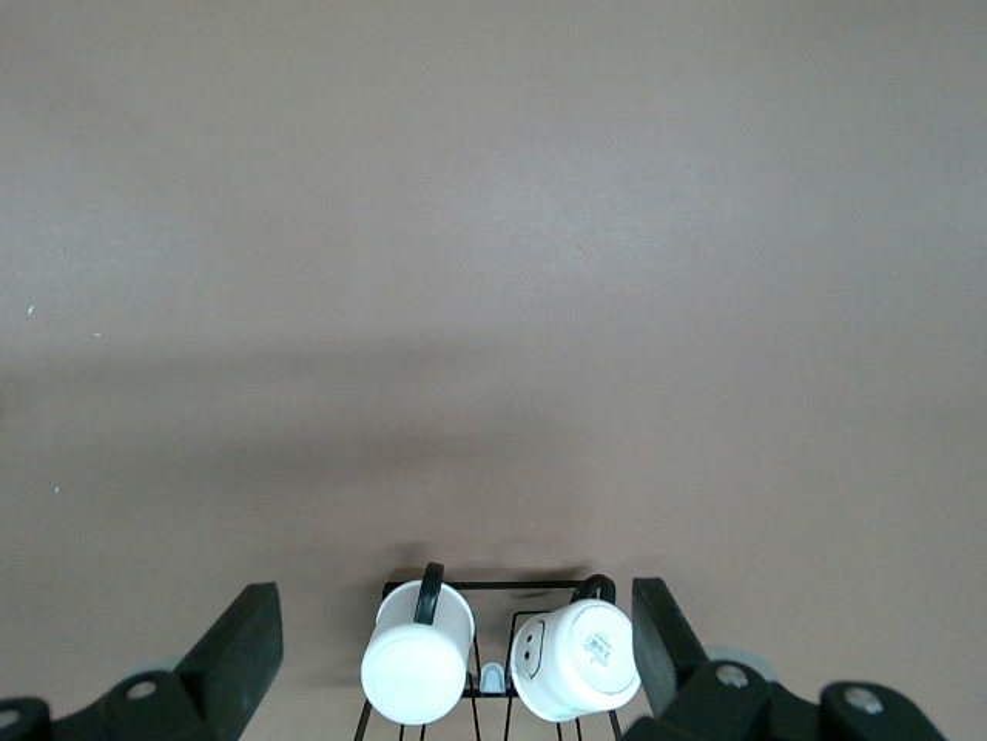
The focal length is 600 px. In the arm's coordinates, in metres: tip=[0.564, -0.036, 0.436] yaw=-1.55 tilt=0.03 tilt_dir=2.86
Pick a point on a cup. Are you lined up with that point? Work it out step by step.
Cup: at (412, 670)
Where the gripper would land: (486, 370)
Error right in the picture ≈ -0.056 m
Error up in the picture ≈ -0.213 m
Picture right, in the arm's axes = (cos(yaw), sin(yaw)) = (cos(-1.55), sin(-1.55)) = (0.021, -1.000)
Picture up, in the arm's axes = (-sin(yaw), cos(yaw)) = (1.000, 0.021)
Move = error right * picture right + error up * picture up = -0.056 * (0.021, -1.000) + (-0.213) * (1.000, 0.021) = (-0.214, 0.052) m
New position = tip + move = (0.564, -0.036) + (-0.214, 0.052) = (0.350, 0.016) m
Distance to move = sqrt((-0.214)^2 + 0.052^2) = 0.220 m
Lined up (within 0.02 m)? 0.220 >= 0.02, so no
